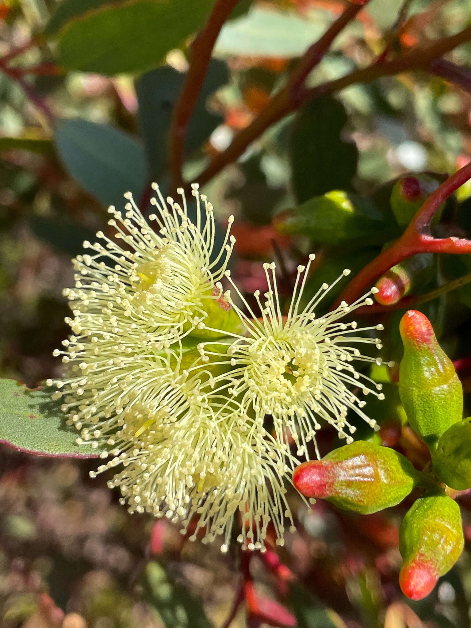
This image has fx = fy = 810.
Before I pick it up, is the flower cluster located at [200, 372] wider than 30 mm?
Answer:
Yes.
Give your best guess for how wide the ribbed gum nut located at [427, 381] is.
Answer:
7 mm.
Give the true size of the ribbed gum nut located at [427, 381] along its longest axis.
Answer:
17 mm.
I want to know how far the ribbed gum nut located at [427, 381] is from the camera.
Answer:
97 mm.
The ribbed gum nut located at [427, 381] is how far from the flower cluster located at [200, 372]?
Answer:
30 mm.
